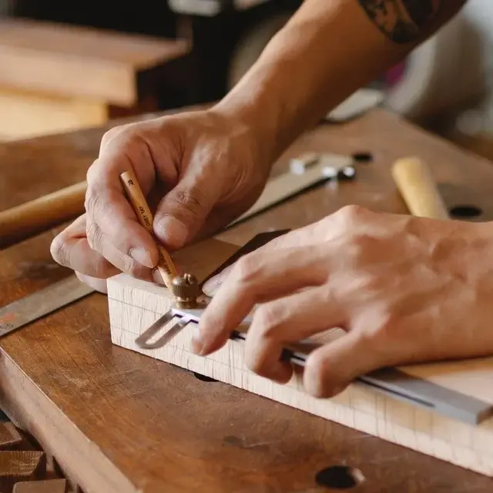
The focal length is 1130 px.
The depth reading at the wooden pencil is 28.1 inches.
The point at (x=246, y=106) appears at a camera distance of 32.4 inches.
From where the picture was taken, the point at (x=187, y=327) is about 26.5 inches away.
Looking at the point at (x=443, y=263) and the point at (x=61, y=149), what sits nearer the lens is the point at (x=443, y=263).
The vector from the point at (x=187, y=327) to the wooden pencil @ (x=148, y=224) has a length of 3.1 inches.
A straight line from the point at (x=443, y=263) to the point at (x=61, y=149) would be 19.9 inches long.
